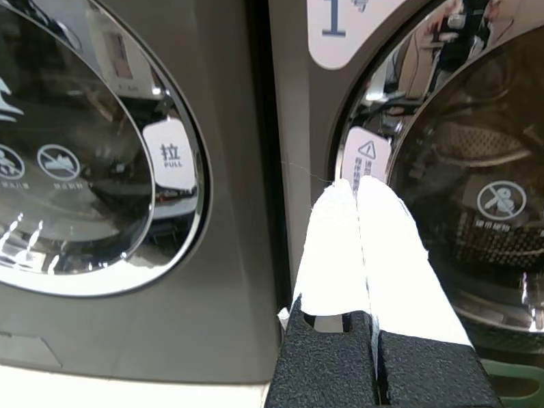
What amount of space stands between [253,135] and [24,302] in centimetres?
54.2

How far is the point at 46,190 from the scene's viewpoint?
0.655m

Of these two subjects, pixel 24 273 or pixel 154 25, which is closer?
pixel 154 25

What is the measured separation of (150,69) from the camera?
510 mm

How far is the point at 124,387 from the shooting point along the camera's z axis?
37.69 inches

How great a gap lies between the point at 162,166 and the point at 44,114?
0.499ft

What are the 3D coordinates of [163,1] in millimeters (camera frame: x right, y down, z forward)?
(-106, -202, 461)

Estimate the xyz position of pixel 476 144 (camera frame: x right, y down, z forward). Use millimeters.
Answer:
(217, -63, 454)

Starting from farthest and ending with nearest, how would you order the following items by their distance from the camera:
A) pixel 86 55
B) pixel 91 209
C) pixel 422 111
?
pixel 91 209
pixel 86 55
pixel 422 111

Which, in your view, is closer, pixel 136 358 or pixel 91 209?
pixel 91 209

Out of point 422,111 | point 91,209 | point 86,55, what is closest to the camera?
point 422,111

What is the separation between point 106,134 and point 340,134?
11.49 inches

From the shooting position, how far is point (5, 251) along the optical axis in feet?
2.432

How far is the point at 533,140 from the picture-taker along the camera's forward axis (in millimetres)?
439

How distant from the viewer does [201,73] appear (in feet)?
1.662

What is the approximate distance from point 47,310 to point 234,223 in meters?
0.419

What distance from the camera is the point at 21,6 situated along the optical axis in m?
0.490

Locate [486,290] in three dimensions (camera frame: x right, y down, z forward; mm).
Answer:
(291, 118, 576)

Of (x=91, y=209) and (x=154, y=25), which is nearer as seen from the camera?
(x=154, y=25)

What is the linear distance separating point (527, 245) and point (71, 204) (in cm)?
61.6

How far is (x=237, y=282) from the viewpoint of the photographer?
719mm

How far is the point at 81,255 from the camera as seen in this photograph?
0.721 meters

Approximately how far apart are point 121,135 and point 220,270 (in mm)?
252
